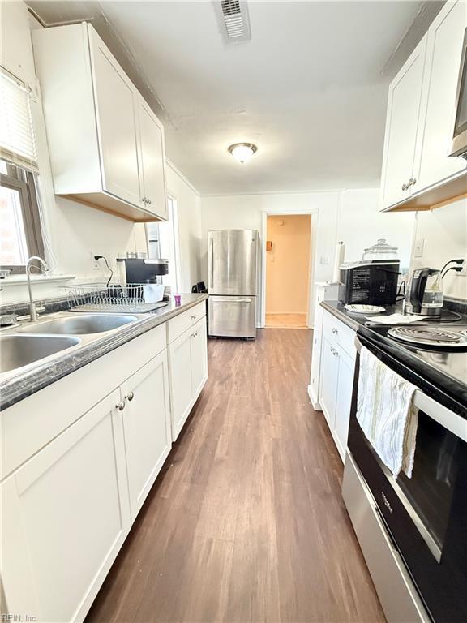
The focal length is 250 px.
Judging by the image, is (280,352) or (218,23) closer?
(218,23)

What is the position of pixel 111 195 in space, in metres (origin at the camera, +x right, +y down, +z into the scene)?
(-0.69, -0.65, 1.40)

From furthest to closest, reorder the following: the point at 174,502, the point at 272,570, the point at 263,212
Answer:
the point at 263,212 > the point at 174,502 > the point at 272,570

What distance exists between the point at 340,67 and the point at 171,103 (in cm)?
122

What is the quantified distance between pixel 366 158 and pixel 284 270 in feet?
8.97

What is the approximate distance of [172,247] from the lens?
336cm

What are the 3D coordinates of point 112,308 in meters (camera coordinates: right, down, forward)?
(-0.68, -0.02, 1.39)

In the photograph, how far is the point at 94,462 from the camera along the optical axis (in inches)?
31.0

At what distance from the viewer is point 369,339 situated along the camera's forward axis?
950 mm

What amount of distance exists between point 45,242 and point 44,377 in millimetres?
1099

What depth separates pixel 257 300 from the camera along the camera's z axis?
4.66 metres

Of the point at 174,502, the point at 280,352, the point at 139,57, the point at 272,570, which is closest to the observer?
the point at 272,570

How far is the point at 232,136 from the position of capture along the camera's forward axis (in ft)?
8.04

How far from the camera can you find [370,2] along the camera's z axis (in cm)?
119

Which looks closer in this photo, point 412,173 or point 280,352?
point 412,173

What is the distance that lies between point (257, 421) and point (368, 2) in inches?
97.6

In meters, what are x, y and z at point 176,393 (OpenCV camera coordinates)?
(-0.35, 0.50, 1.52)

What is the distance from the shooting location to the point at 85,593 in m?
0.75

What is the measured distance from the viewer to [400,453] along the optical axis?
693mm

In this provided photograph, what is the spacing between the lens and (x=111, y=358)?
0.87 meters

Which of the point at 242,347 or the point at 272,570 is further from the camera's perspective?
the point at 242,347

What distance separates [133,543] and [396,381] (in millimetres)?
1253

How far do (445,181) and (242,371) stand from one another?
7.35 ft
